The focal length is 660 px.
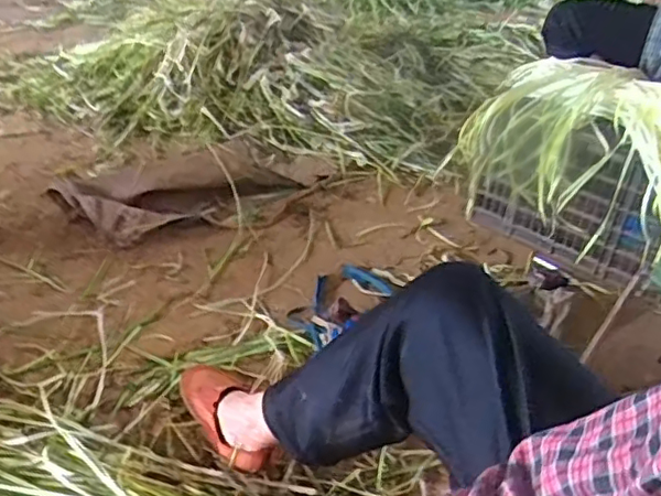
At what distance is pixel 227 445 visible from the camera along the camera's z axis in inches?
33.51

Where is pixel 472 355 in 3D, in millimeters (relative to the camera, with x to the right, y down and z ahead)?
(123, 93, 559)

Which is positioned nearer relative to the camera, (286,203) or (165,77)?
(286,203)

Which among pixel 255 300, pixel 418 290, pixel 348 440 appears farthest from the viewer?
pixel 255 300

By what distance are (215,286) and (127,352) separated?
23.2cm

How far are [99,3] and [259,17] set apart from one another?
1.119 m

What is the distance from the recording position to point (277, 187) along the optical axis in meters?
1.477

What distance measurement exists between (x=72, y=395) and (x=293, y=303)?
417 mm

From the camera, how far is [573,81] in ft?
4.382

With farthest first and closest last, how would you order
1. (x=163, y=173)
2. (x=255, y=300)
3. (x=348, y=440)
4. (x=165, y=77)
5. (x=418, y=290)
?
1. (x=165, y=77)
2. (x=163, y=173)
3. (x=255, y=300)
4. (x=348, y=440)
5. (x=418, y=290)

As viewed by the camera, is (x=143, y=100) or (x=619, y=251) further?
(x=143, y=100)

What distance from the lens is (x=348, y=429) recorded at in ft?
2.329

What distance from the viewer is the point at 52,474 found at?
2.646ft

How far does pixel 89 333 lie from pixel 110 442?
255mm

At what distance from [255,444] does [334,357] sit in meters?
0.210

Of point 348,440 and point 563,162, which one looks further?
point 563,162

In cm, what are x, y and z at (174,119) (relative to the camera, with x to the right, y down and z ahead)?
(-40.2, -32.8, 174.4)

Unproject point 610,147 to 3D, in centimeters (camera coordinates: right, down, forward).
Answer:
(51.0, -18.1, 119.9)

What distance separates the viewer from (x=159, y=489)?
79.5cm

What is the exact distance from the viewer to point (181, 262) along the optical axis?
1278mm

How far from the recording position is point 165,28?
1.794 m

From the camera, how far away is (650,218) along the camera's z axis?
1.181 m

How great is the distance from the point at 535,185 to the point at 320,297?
0.473 metres
